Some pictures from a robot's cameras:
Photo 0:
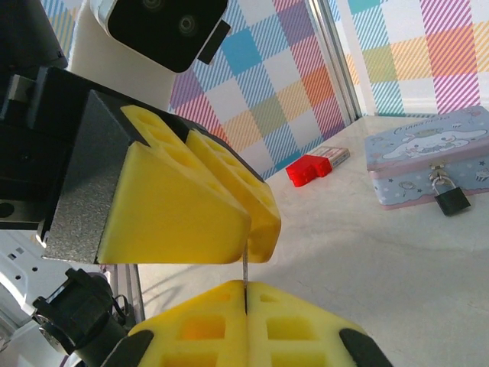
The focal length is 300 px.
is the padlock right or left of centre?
right
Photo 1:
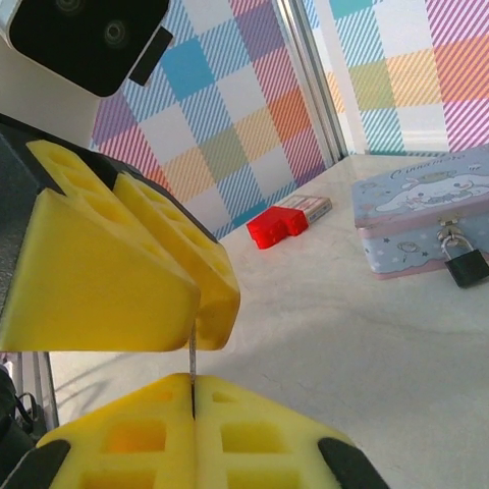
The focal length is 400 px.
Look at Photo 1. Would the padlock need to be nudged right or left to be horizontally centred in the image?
left
